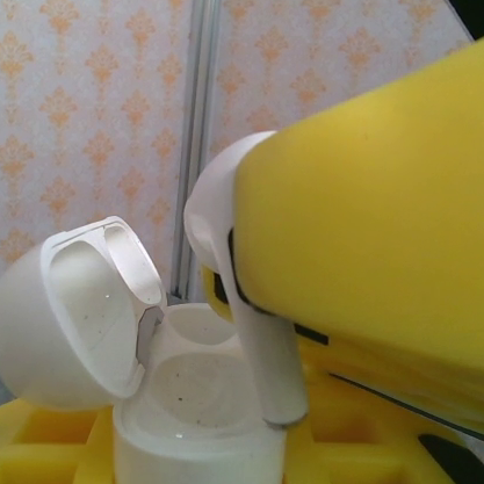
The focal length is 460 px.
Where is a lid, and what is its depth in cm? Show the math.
Location: (76, 308)
Endpoints: (48, 238), (105, 403)
Apparent size = sqrt((105 - 48)^2 + (403 - 238)^2) = 175 px
Physical size: about 2.4 cm
Depth = focal length * physical size / apparent size = 460 * 2.4 / 175 = 6.3 cm
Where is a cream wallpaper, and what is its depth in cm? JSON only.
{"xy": [6, 73], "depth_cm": 55.0}
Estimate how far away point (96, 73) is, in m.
0.654
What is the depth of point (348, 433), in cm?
7.0
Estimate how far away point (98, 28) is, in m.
0.635
